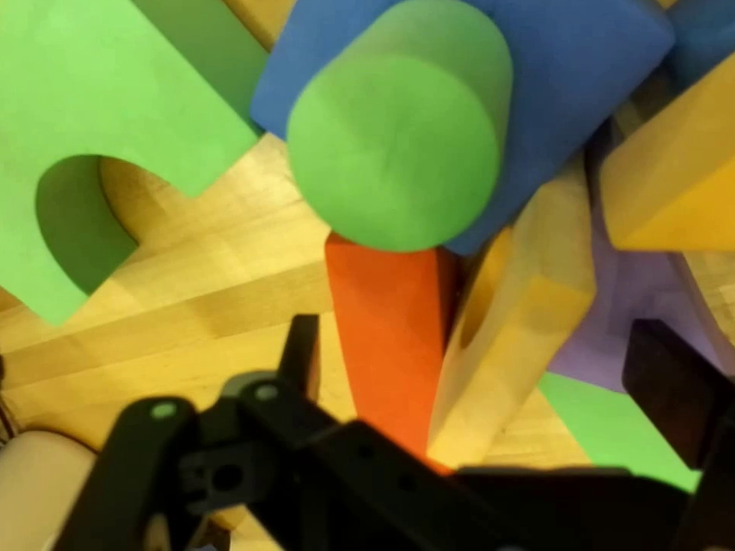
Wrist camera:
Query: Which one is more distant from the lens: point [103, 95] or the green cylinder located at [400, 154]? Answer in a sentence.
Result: Point [103, 95] is the farther one.
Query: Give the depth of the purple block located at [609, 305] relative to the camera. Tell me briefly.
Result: Estimated at 0.156 m.
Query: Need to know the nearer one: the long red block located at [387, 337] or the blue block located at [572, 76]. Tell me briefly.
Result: the blue block
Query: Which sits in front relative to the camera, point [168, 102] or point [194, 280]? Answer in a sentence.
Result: Point [168, 102] is closer to the camera.
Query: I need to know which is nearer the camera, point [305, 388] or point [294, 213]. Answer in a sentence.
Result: Point [305, 388] is nearer the lens.
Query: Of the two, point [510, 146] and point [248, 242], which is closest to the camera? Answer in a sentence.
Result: Point [510, 146] sits closer.
